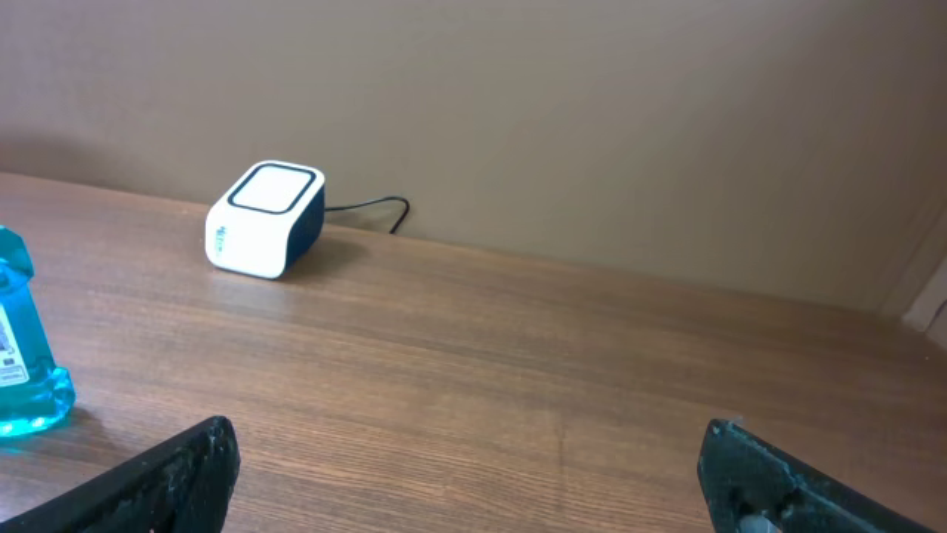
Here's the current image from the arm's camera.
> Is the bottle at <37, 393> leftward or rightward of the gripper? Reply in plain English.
From what I can see, left.
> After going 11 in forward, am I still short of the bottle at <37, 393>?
No.
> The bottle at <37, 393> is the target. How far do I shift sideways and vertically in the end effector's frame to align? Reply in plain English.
The gripper should go 10.2 in to the left and 4.6 in down.
